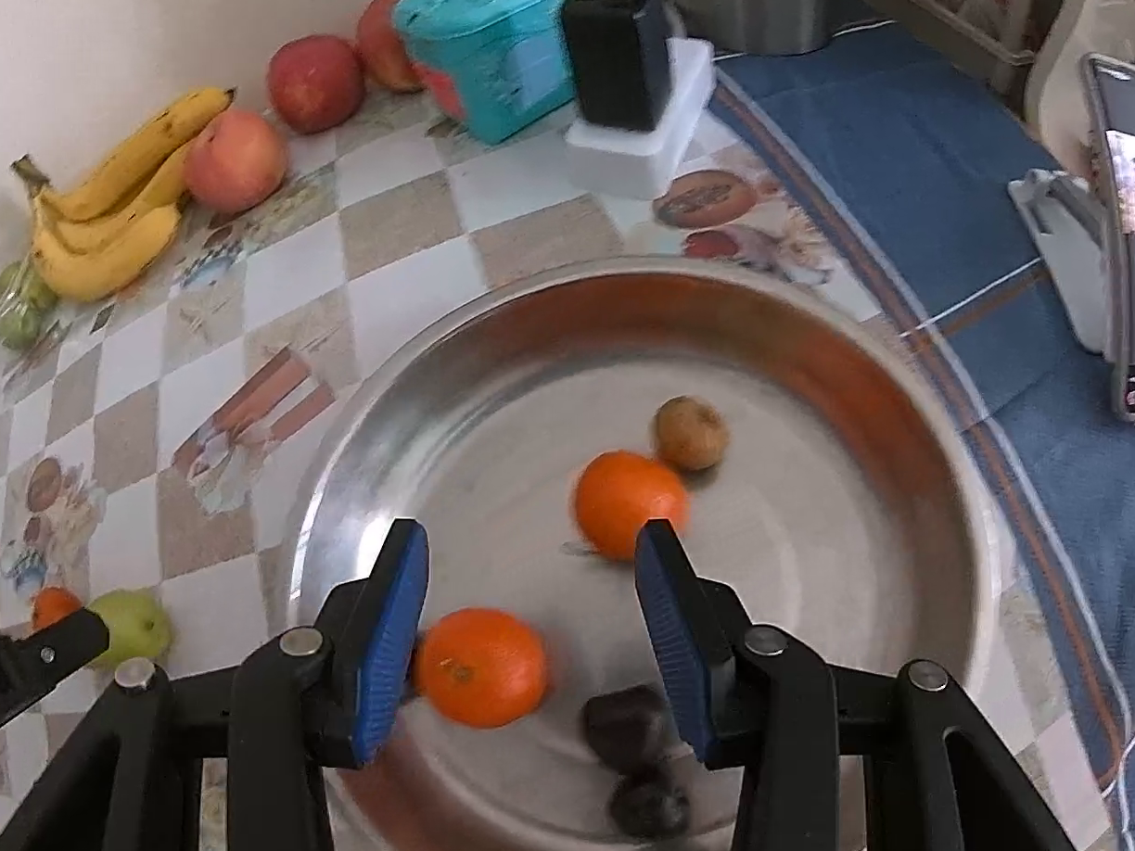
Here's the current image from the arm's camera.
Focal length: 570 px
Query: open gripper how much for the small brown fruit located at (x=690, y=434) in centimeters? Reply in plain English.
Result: The width across the small brown fruit located at (x=690, y=434) works out to 2.6 cm.
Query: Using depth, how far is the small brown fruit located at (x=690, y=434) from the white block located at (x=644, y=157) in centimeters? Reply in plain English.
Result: A string stretched from the small brown fruit located at (x=690, y=434) to the white block located at (x=644, y=157) would measure 13.6 cm.
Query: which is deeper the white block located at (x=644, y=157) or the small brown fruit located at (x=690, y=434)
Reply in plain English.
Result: As for the white block located at (x=644, y=157) and the small brown fruit located at (x=690, y=434), the farther away is the white block.
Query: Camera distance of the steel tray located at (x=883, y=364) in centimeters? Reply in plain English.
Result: The z-distance from the camera to the steel tray located at (x=883, y=364) is 16.2 cm.
